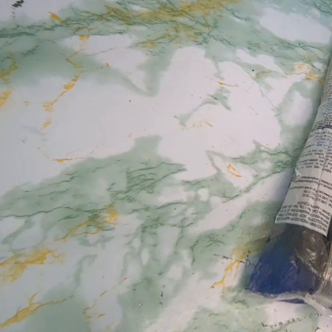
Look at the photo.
What's the camera's distance to the spot at pixel x=283, y=46? [centimetres]
roughly 28.6 centimeters

Please tell me the depth of the spot at pixel x=149, y=289 as seen from the camera. [centimetres]
roughly 19.1 centimeters

The spot at pixel x=124, y=171 and the spot at pixel x=292, y=35: which of them is farther from the lens?
the spot at pixel x=292, y=35

In this picture, how far from the camera is the spot at pixel x=242, y=209? [centimetres]
roughly 21.6 centimeters

Length of the straight line joining the spot at pixel x=283, y=46 and the spot at pixel x=124, y=171? [centimetres]
roughly 18.5 centimeters

Is the spot at pixel x=210, y=319 in excess of 10 centimeters from the lens?
yes

How far back from the lens is the spot at pixel x=239, y=39? [centimetres]
roughly 27.9 centimeters

Estimate how far the spot at pixel x=149, y=289 lies from the spot at pixel x=210, y=319 in the physical scene. [centimetres]
roughly 3.9 centimeters

